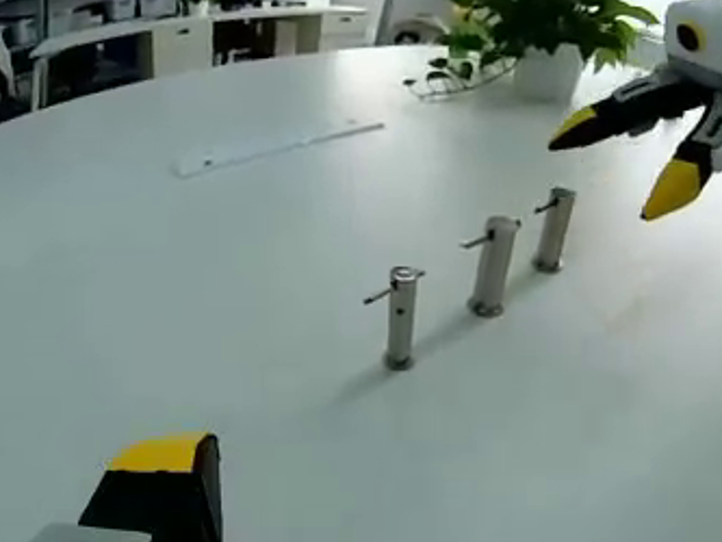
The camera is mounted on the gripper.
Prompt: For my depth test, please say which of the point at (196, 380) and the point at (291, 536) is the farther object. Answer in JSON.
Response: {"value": "point at (196, 380)"}

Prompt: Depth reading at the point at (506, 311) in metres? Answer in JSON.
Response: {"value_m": 0.303}

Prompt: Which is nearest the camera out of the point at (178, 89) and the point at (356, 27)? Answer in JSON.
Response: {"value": "point at (178, 89)"}

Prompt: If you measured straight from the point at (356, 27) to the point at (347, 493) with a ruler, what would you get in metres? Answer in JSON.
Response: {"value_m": 3.457}

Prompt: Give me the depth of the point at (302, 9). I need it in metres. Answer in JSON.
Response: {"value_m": 3.029}

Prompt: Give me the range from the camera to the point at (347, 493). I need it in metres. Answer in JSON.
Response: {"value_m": 0.197}

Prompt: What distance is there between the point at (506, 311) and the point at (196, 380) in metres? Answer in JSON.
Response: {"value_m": 0.207}

